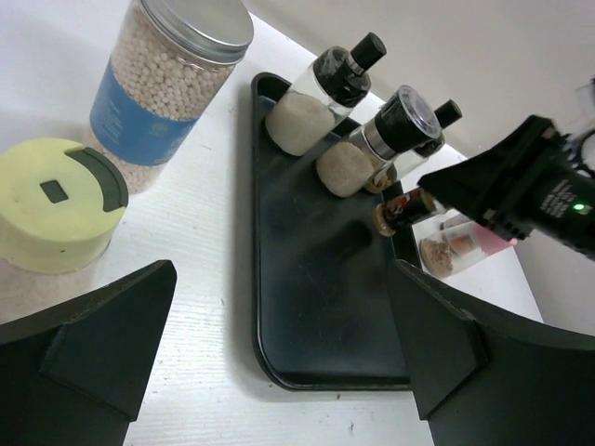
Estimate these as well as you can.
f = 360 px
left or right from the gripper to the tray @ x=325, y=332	Right.
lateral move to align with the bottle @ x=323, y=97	Right 1.4 inches.
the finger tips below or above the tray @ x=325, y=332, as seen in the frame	Above.
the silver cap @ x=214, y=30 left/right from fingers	Left 1.3 inches.
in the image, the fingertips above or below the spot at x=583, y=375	Above.
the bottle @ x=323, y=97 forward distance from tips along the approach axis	9.4 inches.
